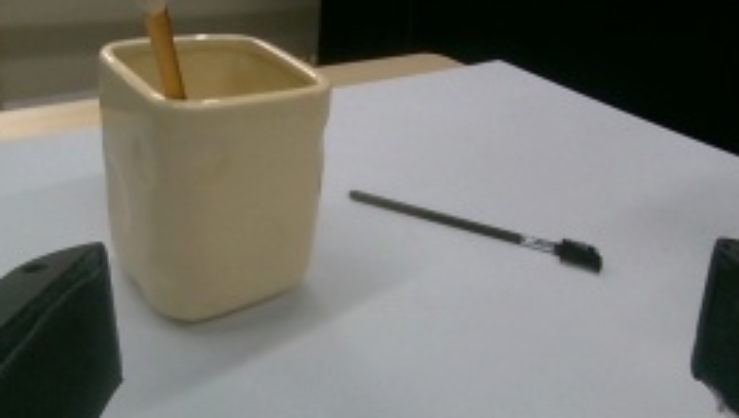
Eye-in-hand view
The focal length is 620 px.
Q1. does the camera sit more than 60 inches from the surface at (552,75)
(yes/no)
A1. No

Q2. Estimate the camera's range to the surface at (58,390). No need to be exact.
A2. 3 inches

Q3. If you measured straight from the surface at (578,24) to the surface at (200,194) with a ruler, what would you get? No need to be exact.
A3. 45 inches

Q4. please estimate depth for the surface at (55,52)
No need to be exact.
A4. 55 inches

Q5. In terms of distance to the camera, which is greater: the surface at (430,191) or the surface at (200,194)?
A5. The surface at (430,191)

